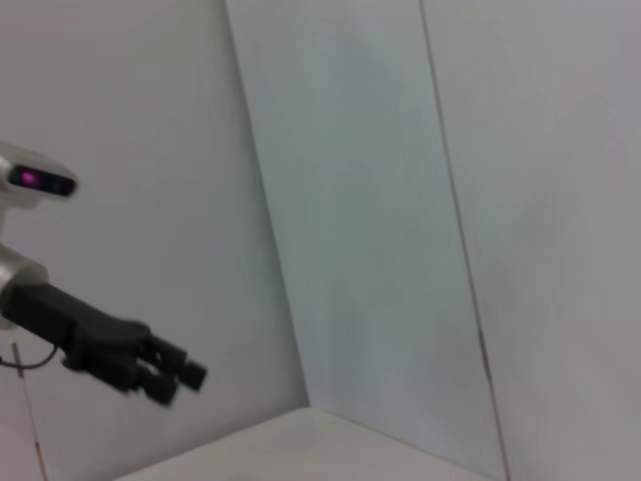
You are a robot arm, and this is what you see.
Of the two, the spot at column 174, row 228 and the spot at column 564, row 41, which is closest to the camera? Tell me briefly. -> Should be the spot at column 564, row 41.
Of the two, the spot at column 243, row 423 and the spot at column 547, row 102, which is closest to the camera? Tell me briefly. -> Should be the spot at column 547, row 102.
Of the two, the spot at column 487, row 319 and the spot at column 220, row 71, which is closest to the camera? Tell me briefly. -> Should be the spot at column 487, row 319.
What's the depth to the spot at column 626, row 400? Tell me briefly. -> About 0.457 metres.
